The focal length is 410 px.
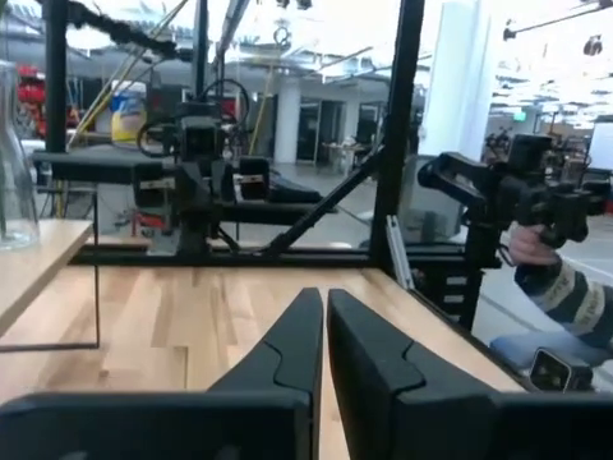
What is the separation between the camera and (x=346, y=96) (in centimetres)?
362.7

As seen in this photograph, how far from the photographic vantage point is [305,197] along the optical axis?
1031 mm

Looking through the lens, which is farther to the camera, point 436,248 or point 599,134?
point 599,134

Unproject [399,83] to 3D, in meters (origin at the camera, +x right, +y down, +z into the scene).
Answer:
(0.162, -0.257, 0.737)

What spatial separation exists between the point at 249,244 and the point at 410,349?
72.9cm

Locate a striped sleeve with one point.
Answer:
(589, 288)

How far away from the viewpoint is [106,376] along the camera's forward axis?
397 mm

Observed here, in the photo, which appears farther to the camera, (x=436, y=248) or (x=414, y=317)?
(x=436, y=248)

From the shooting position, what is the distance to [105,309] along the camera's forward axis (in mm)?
530

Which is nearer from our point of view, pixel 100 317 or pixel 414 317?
pixel 100 317

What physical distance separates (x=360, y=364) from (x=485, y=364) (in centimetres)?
49.3

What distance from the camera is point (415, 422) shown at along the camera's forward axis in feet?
0.170

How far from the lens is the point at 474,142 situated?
10.932ft

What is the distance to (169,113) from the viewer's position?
23.26 inches

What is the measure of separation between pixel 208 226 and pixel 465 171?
0.476 metres

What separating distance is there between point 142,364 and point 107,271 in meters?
0.286

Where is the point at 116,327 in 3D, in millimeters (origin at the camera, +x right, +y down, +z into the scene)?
(-231, 119, 490)

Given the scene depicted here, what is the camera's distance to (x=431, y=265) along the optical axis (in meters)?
0.826
